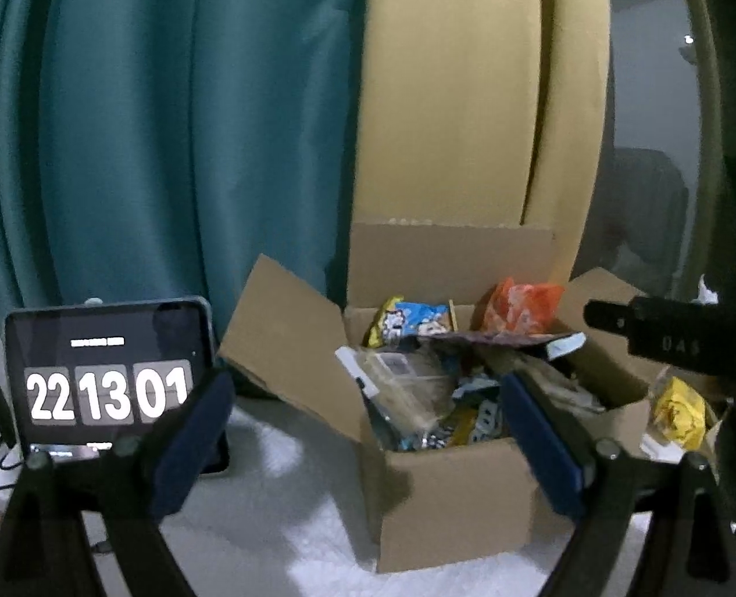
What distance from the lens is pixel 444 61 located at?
0.290 meters

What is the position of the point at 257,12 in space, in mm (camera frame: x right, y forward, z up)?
(-100, 233, 257)

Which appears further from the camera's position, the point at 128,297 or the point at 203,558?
the point at 128,297

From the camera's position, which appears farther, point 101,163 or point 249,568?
point 101,163

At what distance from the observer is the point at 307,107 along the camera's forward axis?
347 mm

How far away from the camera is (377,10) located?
0.265 metres

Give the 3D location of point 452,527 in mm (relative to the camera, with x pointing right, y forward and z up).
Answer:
(60, 213, -165)

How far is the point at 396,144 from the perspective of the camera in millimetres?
334

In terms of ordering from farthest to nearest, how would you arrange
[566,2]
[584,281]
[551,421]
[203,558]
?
1. [584,281]
2. [566,2]
3. [203,558]
4. [551,421]

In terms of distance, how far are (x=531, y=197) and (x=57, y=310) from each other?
0.532 m

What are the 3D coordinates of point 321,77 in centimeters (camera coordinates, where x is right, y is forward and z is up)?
(-5.1, 33.6, 24.2)

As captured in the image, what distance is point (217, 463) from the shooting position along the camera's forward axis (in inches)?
11.88

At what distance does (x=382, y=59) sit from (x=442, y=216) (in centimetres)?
18.0

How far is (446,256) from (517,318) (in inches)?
4.85

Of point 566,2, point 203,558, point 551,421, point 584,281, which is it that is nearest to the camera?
point 551,421

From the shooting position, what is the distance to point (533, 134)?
0.336 m

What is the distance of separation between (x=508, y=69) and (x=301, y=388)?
0.356 meters

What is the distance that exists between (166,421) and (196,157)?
269 mm

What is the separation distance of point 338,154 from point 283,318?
0.205 m

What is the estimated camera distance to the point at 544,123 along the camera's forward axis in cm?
33.2

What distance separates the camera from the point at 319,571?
0.228m

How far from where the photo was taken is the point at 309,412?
20.0cm
